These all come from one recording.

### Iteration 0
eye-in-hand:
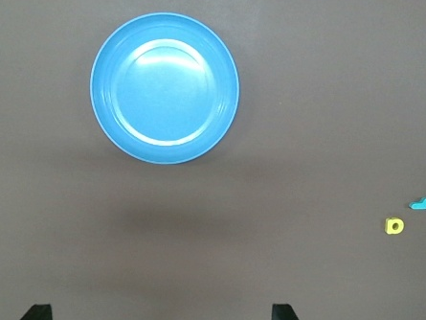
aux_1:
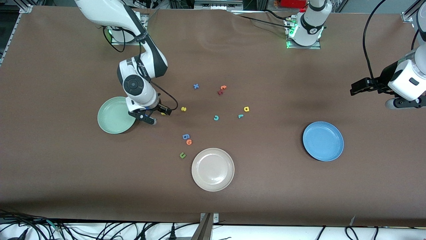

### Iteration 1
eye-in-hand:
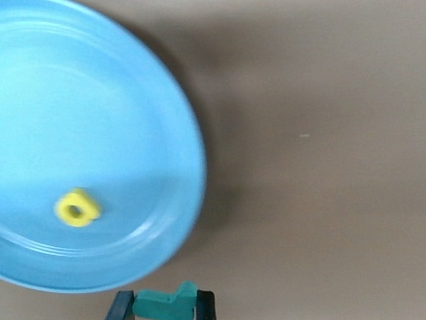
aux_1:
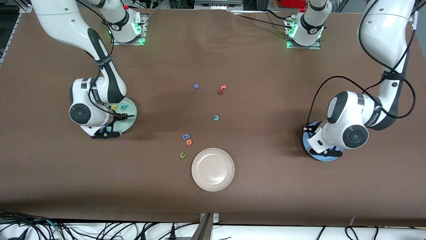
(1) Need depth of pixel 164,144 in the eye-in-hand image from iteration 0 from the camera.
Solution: About 521 mm.
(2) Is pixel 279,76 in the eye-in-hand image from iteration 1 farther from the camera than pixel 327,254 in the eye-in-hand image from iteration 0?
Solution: No.
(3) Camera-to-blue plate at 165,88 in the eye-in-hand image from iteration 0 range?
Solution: About 511 mm.
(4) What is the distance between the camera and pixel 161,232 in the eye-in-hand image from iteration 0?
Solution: About 556 mm.
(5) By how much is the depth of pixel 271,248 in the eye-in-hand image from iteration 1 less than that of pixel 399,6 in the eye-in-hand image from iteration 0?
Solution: 246 mm.
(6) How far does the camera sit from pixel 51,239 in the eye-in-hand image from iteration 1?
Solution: About 259 mm.
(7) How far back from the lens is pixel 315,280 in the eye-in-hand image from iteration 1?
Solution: About 282 mm.
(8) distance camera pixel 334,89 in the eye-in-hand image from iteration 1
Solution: About 224 mm.
